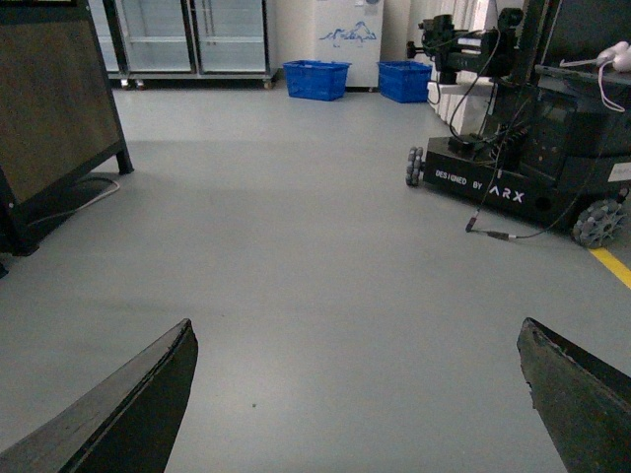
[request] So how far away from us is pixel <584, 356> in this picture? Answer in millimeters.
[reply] 82 mm
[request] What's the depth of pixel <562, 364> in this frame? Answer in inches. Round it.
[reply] 3 in
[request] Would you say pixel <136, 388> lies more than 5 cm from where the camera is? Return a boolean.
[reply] true
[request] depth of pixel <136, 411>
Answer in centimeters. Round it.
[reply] 7 cm
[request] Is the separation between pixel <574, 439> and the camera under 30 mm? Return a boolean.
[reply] false
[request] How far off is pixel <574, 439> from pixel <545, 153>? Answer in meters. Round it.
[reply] 1.27 m
